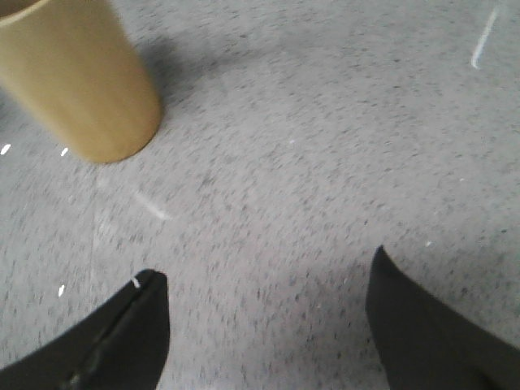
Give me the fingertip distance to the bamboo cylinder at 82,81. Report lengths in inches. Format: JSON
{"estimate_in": 7.3}
